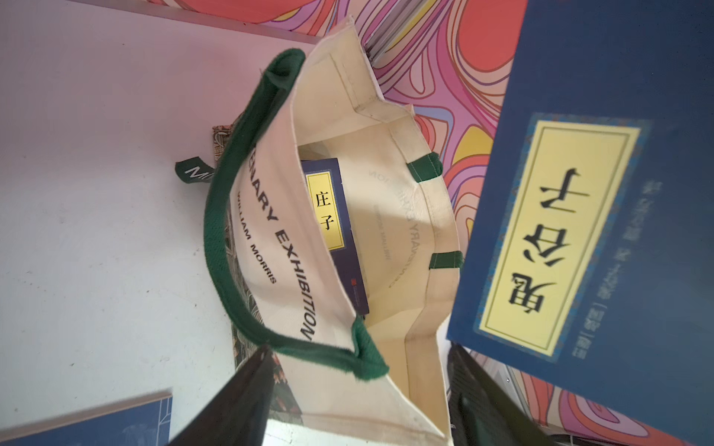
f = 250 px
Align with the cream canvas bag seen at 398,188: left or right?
Right.
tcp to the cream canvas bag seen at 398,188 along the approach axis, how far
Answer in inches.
11.4 inches.
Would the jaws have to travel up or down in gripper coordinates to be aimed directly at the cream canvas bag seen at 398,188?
Down.
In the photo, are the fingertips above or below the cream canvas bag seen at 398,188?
Below.
